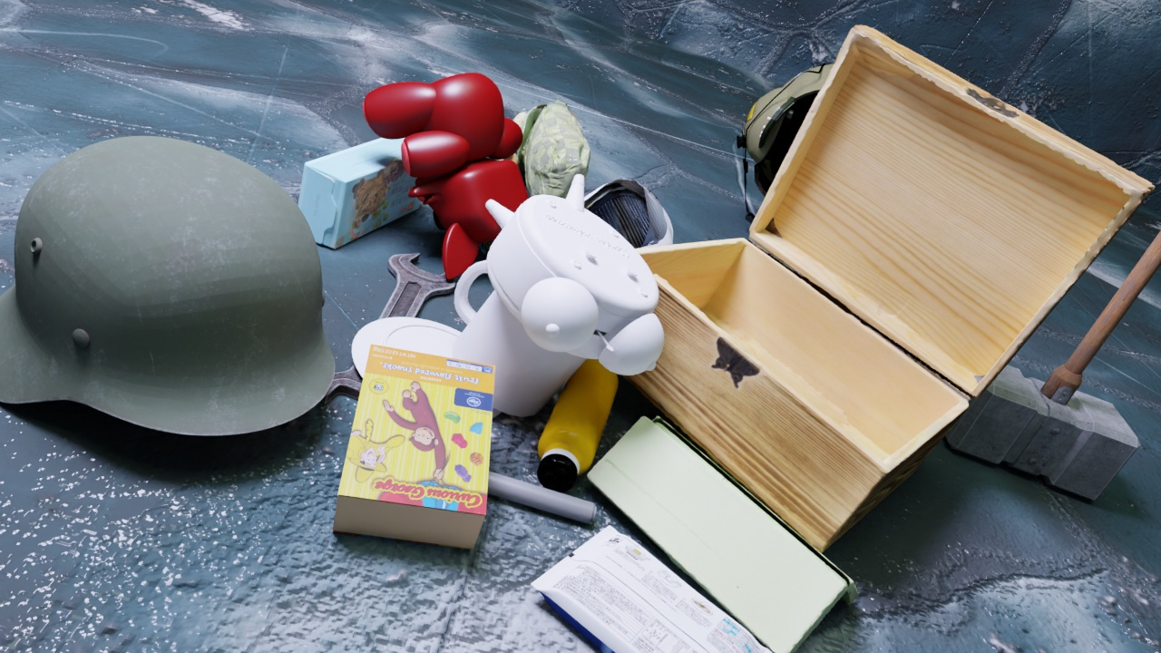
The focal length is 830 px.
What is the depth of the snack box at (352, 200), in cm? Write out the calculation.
Edge pixels: (304, 216), (415, 179)
True size ≈ 12.2 cm
Size in the image = √((415 - 304)² + (216 - 179)²) = 117 px
Depth = focal length × true size / size in the image = 830 × 12.2 / 117 = 86.5 cm
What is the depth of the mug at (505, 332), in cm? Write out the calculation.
Edge pixels: (456, 284), (559, 390)
True size ≈ 11.9 cm
Size in the image = √((559 - 456)² + (390 - 284)²) = 148 px
Depth = focal length × true size / size in the image = 830 × 11.9 / 148 = 66.7 cm
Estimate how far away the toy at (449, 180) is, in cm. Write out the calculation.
Edge pixels: (379, 86), (470, 266)
True size ≈ 20.6 cm
Size in the image = √((470 - 379)² + (266 - 86)²) = 202 px
Depth = focal length × true size / size in the image = 830 × 20.6 / 202 = 84.6 cm
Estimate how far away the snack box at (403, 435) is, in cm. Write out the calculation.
Edge pixels: (431, 355), (406, 540)
True size ≈ 12.4 cm
Size in the image = √((431 - 406)² + (540 - 355)²) = 187 px
Depth = focal length × true size / size in the image = 830 × 12.4 / 187 = 55.0 cm
